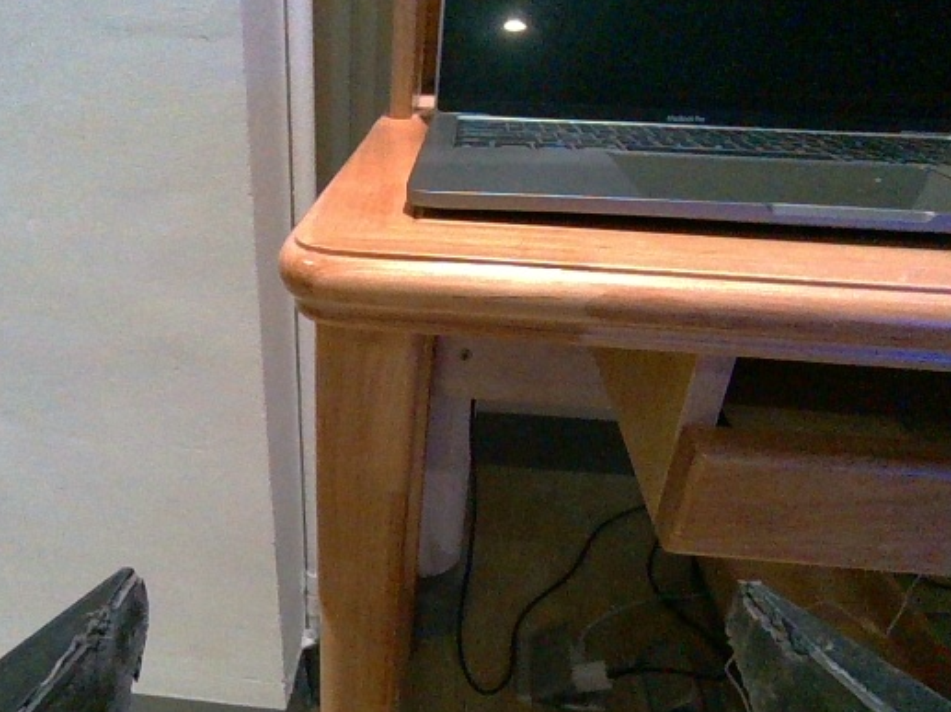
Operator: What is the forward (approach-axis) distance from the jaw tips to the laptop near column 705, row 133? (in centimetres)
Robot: 38.5 centimetres
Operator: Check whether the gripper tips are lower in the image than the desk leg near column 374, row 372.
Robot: Yes
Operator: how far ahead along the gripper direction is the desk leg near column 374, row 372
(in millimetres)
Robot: 184 millimetres
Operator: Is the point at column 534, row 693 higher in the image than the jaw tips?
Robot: No
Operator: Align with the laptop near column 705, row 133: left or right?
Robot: Right
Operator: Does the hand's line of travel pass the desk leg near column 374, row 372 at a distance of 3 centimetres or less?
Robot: No
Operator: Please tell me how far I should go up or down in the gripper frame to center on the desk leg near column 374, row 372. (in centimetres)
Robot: Down: 4.8 centimetres
